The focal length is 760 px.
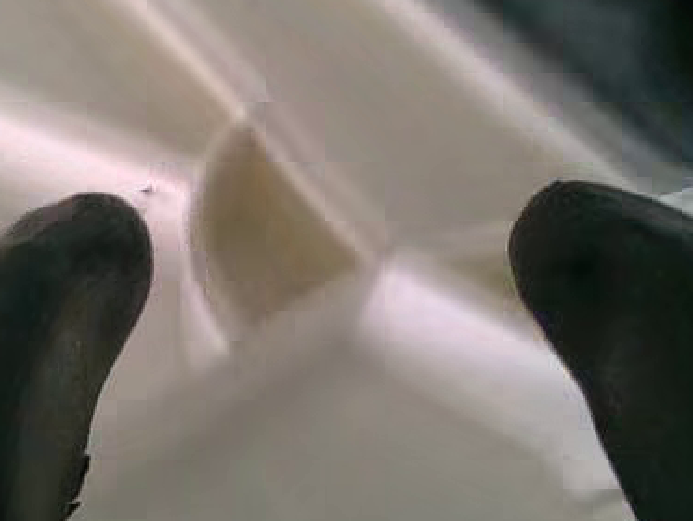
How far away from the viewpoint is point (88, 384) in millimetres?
79

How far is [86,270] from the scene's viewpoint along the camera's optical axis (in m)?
0.080

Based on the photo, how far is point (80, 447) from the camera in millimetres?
78

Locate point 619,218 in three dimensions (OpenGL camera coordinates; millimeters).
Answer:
(30, 5, -86)

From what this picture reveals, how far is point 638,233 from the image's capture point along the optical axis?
8.2 cm

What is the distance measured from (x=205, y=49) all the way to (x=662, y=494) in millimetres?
104

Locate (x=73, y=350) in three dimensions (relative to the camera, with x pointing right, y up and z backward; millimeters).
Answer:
(-27, -9, -74)

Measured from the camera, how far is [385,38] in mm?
147

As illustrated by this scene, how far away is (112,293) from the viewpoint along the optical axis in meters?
0.086

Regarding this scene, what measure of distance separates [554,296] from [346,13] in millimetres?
81

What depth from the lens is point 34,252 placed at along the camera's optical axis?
75 millimetres

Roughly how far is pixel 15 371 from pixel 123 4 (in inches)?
4.06

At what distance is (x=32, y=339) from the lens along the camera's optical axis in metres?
0.067

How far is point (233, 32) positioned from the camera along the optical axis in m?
0.141

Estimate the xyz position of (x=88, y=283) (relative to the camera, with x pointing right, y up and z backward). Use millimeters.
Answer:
(-28, -3, -80)
